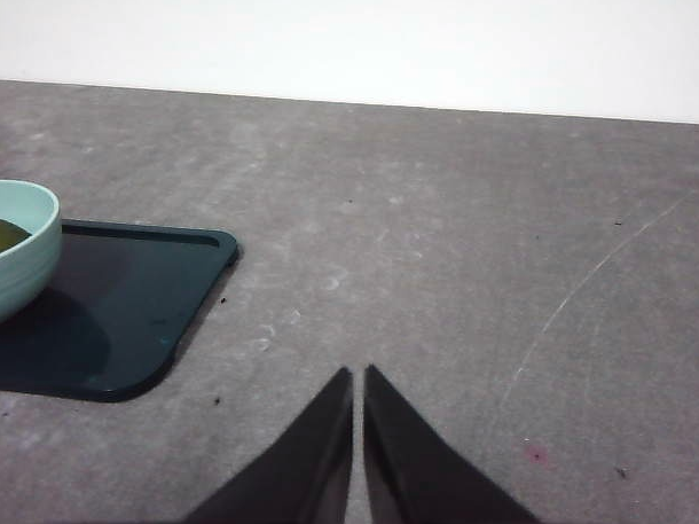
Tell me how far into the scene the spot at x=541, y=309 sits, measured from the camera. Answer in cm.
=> Approximately 33.5 cm.
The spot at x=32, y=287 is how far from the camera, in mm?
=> Approximately 298 mm.
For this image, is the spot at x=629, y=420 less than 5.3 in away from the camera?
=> No.
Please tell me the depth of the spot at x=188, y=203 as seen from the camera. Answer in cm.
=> Approximately 45.4 cm.
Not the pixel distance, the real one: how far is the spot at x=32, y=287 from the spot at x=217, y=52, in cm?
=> Approximately 49.7 cm.
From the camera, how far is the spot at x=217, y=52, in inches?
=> Approximately 27.5 in.
